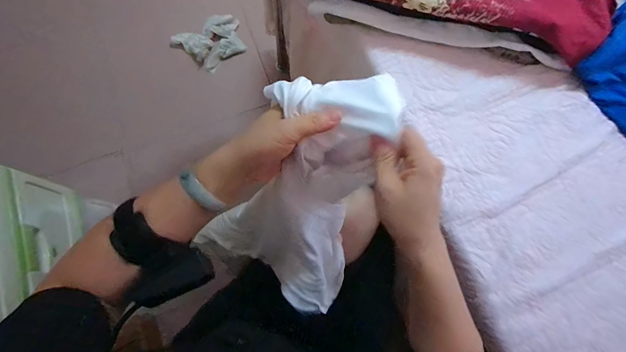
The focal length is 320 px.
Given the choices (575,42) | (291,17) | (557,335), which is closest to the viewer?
(557,335)

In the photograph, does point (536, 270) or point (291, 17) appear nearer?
point (536, 270)

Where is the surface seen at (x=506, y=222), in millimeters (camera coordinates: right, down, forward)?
(244, 58, 409)

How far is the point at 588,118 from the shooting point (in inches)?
17.79

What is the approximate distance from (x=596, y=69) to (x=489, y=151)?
0.20 m

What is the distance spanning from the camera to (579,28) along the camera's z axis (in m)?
0.43

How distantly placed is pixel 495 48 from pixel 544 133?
0.14m

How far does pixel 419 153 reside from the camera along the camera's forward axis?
10.60 inches

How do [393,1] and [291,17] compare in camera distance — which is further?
[291,17]

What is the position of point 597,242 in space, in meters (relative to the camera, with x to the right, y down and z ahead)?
(0.358, 0.083, 0.409)

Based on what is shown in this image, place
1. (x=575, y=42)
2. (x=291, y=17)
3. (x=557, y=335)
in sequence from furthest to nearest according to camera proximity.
(x=291, y=17) > (x=575, y=42) > (x=557, y=335)

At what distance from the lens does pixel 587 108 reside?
455 mm

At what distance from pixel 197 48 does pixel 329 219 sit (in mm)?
887

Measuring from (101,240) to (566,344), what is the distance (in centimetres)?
51.8

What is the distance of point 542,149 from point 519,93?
84 mm

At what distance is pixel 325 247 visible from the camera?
1.362 ft

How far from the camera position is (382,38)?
46.9 centimetres

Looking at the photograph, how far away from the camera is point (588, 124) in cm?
44.9

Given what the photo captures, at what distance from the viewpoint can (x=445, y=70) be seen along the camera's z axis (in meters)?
0.46

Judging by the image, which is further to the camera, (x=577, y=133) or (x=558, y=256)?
(x=577, y=133)

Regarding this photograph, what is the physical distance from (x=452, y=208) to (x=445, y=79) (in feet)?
0.60

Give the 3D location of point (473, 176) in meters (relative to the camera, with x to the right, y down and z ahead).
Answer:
(0.210, 0.001, 0.424)

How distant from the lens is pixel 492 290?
15.22 inches
